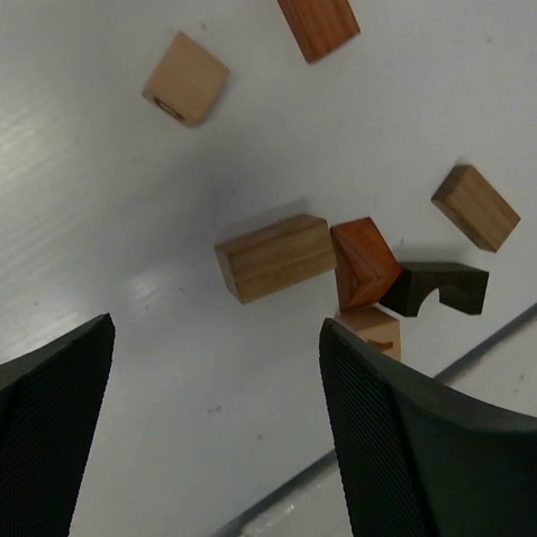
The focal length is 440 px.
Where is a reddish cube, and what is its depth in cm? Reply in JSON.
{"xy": [363, 262], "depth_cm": 26.2}
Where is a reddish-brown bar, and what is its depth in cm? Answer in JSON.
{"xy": [317, 23], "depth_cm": 22.9}
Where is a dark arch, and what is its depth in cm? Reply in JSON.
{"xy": [434, 284], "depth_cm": 27.0}
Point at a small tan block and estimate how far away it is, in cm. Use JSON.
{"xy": [371, 326], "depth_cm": 26.6}
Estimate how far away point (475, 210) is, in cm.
28.4
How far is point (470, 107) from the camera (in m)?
0.281
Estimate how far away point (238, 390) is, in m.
0.284
